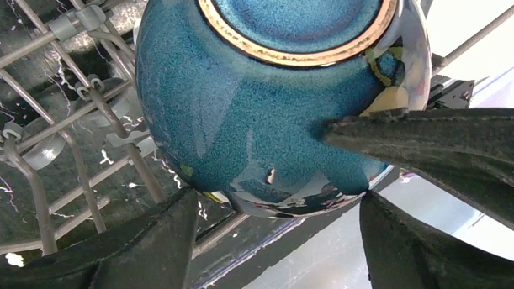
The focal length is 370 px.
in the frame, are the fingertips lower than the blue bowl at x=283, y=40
Yes
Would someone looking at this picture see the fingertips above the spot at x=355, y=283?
Yes
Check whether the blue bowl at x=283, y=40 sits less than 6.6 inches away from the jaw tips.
Yes
